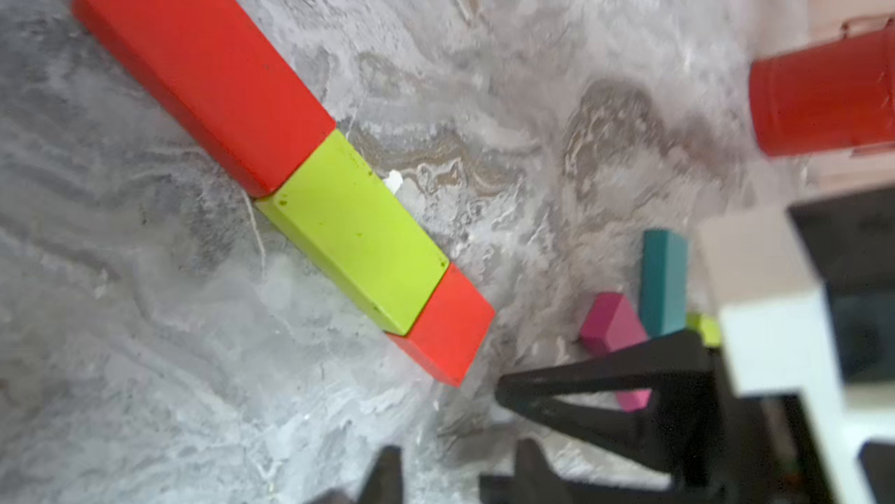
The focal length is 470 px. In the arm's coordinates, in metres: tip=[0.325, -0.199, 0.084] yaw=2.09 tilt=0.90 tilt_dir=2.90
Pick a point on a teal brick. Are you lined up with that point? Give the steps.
Teal brick: pixel (665, 245)
Going straight down, the gripper lands at: (312, 391)
Error right in the image ≈ 0.203 m
Error up in the image ≈ 0.045 m
Image right, in the arm's axes = (cos(yaw), sin(yaw)) = (cos(2.09), sin(2.09)) = (-0.496, 0.868)
Image up, in the arm's axes = (-sin(yaw), cos(yaw)) = (-0.868, -0.496)
Move = error right · image right + error up · image up = 0.203 · (-0.496, 0.868) + 0.045 · (-0.868, -0.496) = (-0.140, 0.154) m
New position = tip + move = (0.325, -0.199) + (-0.140, 0.154) = (0.185, -0.045) m
Distance to move = √((-0.140)² + 0.154²) = 0.208 m
Lined up (within 0.02 m)? 0.208 ≥ 0.02, so no
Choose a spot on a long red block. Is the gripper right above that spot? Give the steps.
Long red block: pixel (159, 10)
Going straight down, the gripper lands at: (312, 391)
Error right in the image ≈ -0.050 m
Error up in the image ≈ 0.093 m
Image right, in the arm's axes = (cos(yaw), sin(yaw)) = (cos(2.09), sin(2.09)) = (-0.496, 0.868)
Image up, in the arm's axes = (-sin(yaw), cos(yaw)) = (-0.868, -0.496)
Move = error right · image right + error up · image up = -0.050 · (-0.496, 0.868) + 0.093 · (-0.868, -0.496) = (-0.056, -0.090) m
New position = tip + move = (0.325, -0.199) + (-0.056, -0.090) = (0.269, -0.289) m
Distance to move = √((-0.056)² + (-0.090)²) = 0.106 m
Lined up (within 0.02 m)? 0.106 ≥ 0.02, so no
